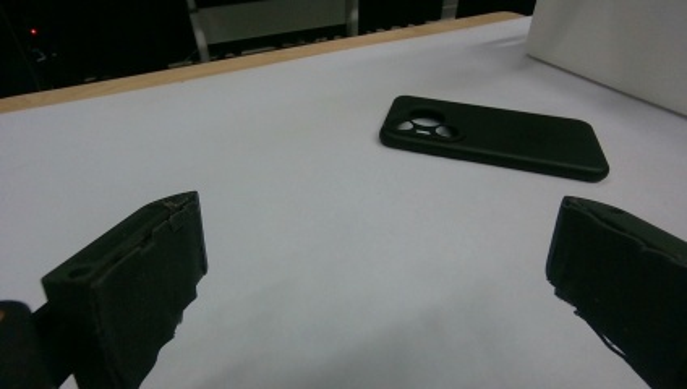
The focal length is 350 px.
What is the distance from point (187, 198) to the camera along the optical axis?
0.09 meters

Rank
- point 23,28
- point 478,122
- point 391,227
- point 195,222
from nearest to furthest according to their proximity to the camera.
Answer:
point 195,222, point 391,227, point 478,122, point 23,28

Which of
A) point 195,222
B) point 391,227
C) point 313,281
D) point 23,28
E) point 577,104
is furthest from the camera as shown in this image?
point 23,28

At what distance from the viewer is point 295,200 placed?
0.23m

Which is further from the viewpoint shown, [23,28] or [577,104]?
[23,28]

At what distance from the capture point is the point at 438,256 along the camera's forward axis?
19.5 cm

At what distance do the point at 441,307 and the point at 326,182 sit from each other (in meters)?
0.11

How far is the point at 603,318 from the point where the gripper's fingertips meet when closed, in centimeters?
6.3

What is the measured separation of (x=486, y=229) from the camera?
8.30 inches

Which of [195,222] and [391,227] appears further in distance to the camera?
[391,227]

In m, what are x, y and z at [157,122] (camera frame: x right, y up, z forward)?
(-0.163, 0.064, 0.307)

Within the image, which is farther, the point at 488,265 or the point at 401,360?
the point at 488,265

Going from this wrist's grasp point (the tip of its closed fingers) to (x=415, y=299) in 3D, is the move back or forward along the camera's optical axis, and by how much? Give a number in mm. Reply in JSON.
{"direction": "forward", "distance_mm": 61}

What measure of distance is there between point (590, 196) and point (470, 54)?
10.40 inches

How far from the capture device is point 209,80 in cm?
37.5

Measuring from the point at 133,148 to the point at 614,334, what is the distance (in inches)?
12.16

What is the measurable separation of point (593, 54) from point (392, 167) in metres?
0.27

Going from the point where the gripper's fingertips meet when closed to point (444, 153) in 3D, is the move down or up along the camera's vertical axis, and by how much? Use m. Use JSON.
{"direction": "up", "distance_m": 0.039}

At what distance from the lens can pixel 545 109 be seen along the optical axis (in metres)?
0.32

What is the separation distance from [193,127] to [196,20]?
4.758 ft

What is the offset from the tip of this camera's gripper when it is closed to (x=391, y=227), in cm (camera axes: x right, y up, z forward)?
(1.9, -1.2, 9.8)

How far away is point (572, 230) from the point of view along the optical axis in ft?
0.27

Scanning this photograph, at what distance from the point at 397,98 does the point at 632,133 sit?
200 mm

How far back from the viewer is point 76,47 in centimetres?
160.1

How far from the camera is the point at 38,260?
0.19 meters

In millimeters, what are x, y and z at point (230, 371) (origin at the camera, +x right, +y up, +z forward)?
(-48, -75, 148)

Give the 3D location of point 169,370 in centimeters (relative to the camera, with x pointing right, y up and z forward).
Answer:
(-7.4, -7.5, 14.9)
